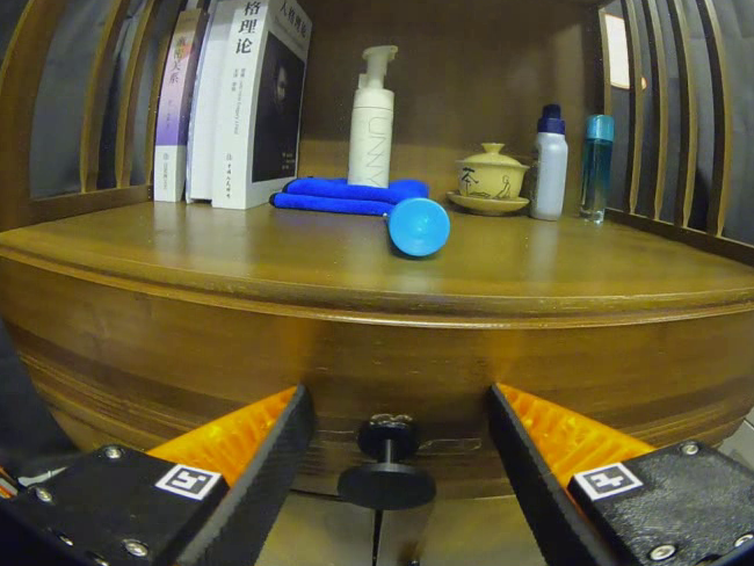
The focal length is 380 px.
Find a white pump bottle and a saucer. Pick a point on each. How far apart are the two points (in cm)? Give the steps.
White pump bottle: at (371, 125), depth ~ 37.7 cm
Saucer: at (479, 203), depth ~ 37.8 cm
Offset across the image ~ 14.3 cm
Depth offset = 37.8 - 37.7 = 0.1 cm
Distance = sqrt(offset across the image**2 + depth offset**2) = sqrt(14.3**2 + 0.1**2) = 14.3 cm
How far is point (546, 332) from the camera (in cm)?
13.6
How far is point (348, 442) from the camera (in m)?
0.144
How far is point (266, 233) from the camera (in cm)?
23.3
